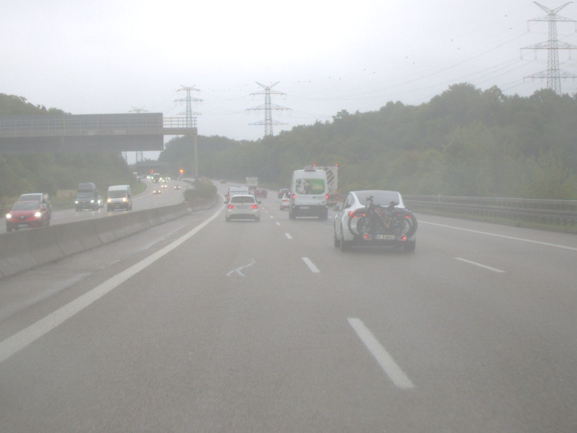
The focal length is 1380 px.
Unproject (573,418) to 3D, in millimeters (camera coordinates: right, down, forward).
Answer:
(1928, 1354, 9388)

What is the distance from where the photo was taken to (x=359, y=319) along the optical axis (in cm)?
1664

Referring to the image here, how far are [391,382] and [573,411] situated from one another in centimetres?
181

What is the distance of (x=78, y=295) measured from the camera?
66.3ft

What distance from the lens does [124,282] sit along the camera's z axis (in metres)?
23.6

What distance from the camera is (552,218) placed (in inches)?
2429

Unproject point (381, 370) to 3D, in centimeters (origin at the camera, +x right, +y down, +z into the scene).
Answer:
(80, 131, 1185)

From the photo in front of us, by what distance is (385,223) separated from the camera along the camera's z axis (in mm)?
33469

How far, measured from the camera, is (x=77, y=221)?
34.5 m

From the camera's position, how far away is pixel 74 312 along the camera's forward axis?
17.7 m

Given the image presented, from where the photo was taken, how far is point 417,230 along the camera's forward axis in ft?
111

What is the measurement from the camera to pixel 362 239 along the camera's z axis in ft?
112

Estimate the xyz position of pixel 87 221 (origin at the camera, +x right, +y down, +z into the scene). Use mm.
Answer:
(-5235, 130, 35854)
